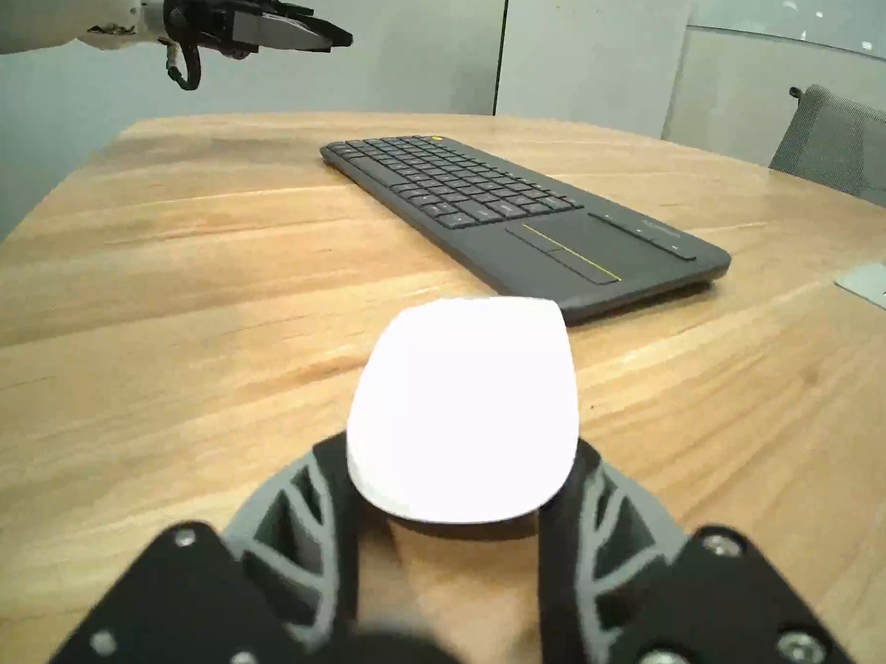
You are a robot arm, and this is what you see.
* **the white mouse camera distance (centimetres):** 12.3
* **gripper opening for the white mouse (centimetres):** 6.0
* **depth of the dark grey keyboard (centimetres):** 32.2
